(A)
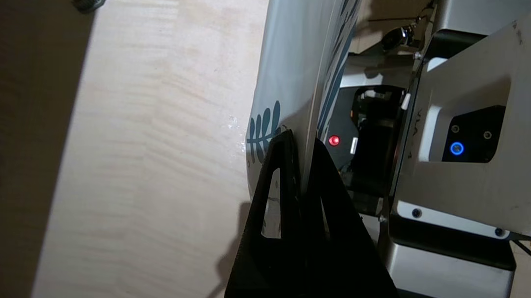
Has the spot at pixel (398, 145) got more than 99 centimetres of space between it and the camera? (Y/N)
N

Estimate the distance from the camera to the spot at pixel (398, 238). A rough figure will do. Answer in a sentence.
Measured from the camera, the spot at pixel (398, 238) is 37 centimetres away.

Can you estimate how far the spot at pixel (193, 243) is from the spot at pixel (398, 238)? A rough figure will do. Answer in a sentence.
The distance separating the spot at pixel (398, 238) and the spot at pixel (193, 243) is roughly 24 centimetres.

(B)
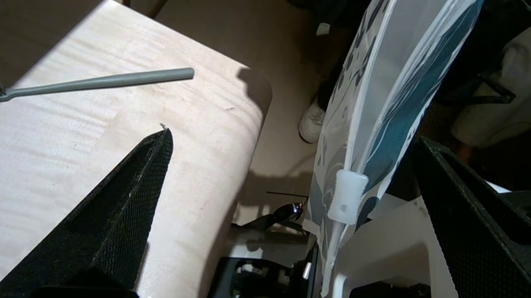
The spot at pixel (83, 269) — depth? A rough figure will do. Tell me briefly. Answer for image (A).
The spot at pixel (83, 269) sits 30 centimetres from the camera.

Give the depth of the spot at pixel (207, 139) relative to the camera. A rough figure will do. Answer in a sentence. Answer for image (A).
As far as I can tell, the spot at pixel (207, 139) is 30 centimetres from the camera.

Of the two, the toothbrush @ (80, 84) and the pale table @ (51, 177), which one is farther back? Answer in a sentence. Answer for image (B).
Of the toothbrush @ (80, 84) and the pale table @ (51, 177), the one sitting further away is the toothbrush.

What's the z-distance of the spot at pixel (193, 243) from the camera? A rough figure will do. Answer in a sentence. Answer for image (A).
The camera sees the spot at pixel (193, 243) at a depth of 30 centimetres.

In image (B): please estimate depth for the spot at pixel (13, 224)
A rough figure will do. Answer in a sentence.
The picture puts the spot at pixel (13, 224) at a depth of 21 centimetres.

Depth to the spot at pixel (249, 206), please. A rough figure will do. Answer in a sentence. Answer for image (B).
From where the picture was taken, the spot at pixel (249, 206) is about 106 centimetres away.

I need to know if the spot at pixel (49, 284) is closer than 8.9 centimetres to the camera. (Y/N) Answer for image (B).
Y

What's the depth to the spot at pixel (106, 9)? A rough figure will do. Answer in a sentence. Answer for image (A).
Seen from the camera, the spot at pixel (106, 9) lies at a depth of 30 centimetres.

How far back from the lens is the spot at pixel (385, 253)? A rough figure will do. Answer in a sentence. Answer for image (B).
The z-distance from the camera to the spot at pixel (385, 253) is 28 centimetres.

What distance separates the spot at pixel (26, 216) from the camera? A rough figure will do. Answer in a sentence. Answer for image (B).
Along the camera's viewing axis, the spot at pixel (26, 216) is 22 centimetres out.

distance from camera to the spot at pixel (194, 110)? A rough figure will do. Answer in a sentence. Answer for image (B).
The depth at the spot at pixel (194, 110) is 31 centimetres.

